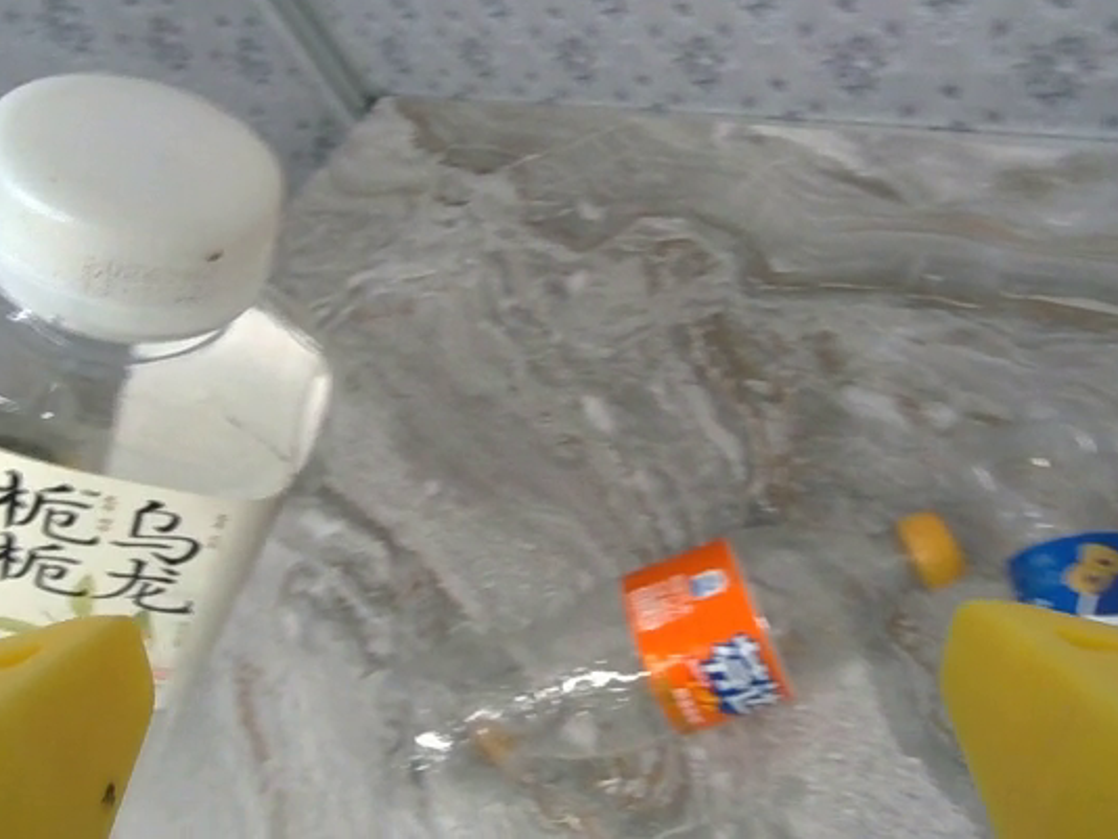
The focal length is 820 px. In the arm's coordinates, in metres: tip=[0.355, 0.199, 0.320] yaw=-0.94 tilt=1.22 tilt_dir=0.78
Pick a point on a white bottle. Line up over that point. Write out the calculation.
White bottle: pixel (95, 484)
Spot straight below the gripper: below the picture
Gap right in the picture ≈ -0.074 m
Gap up in the picture ≈ 0.036 m
Picture right, in the arm's axes = (cos(yaw), sin(yaw)) = (cos(-0.94), sin(-0.94)) = (0.590, -0.808)
Picture up, in the arm's axes = (-sin(yaw), cos(yaw)) = (0.808, 0.590)
Move = gap right × picture right + gap up × picture up = -0.074 × (0.590, -0.808) + 0.036 × (0.808, 0.590) = (-0.015, 0.081) m
New position = tip + move = (0.355, 0.199) + (-0.015, 0.081) = (0.340, 0.280) m
Distance to move = √((-0.015)² + 0.081²) = 0.082 m
Lined up to begin with (within 0.02 m)? 0.082 ≥ 0.02, so no
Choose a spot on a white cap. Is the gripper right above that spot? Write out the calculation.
White cap: pixel (126, 201)
Spot straight below the gripper: below the picture
Gap right in the picture ≈ -0.041 m
Gap up in the picture ≈ 0.051 m
Picture right, in the arm's axes = (cos(yaw), sin(yaw)) = (cos(-0.94), sin(-0.94)) = (0.590, -0.808)
Picture up, in the arm's axes = (-sin(yaw), cos(yaw)) = (0.808, 0.590)
Move = gap right × picture right + gap up × picture up = -0.041 × (0.590, -0.808) + 0.051 × (0.808, 0.590) = (0.017, 0.063) m
New position = tip + move = (0.355, 0.199) + (0.017, 0.063) = (0.372, 0.262) m
Distance to move = √(0.017² + 0.063²) = 0.065 m
Lined up (within 0.02 m)? 0.065 ≥ 0.02, so no
